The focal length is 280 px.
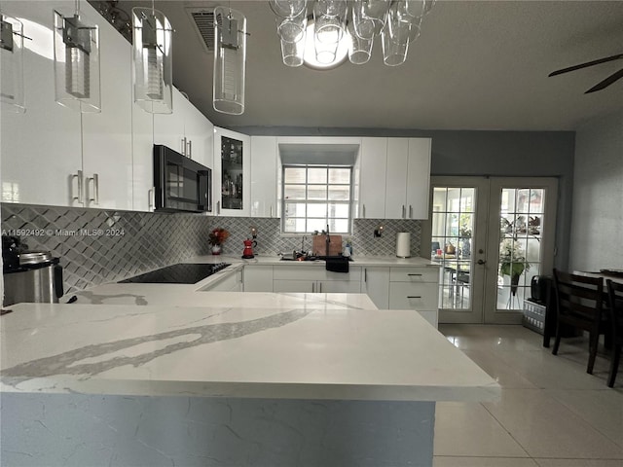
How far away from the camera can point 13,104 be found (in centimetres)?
81

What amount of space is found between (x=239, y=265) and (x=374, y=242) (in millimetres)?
1747

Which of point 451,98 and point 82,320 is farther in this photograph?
point 451,98

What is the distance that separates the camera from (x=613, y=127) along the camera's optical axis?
3.10 m

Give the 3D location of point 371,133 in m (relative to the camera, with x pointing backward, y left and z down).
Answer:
(-3.57, -0.77, -1.28)

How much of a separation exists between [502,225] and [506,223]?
6 cm

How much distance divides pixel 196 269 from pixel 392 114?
2.66 metres

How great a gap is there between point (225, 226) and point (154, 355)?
3168 millimetres

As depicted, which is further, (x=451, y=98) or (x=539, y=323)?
(x=539, y=323)

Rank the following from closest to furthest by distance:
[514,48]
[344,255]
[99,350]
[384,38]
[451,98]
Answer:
[99,350]
[384,38]
[514,48]
[451,98]
[344,255]

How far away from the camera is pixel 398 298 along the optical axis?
305 cm

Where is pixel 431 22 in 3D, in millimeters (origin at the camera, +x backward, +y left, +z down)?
(-1778, -771, -1352)

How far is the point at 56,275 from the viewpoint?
120 cm

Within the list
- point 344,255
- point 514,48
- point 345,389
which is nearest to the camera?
point 345,389

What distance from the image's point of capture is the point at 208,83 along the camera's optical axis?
2557mm

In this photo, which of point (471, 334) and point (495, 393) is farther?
point (471, 334)

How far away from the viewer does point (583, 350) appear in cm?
300

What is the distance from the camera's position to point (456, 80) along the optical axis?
8.03 feet

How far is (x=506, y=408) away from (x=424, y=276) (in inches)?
51.7

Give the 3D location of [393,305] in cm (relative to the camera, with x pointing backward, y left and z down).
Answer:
(-305, -91, 79)

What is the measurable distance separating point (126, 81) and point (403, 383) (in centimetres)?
188

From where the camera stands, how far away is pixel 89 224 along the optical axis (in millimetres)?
1709

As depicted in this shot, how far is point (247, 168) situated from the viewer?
3.25 m
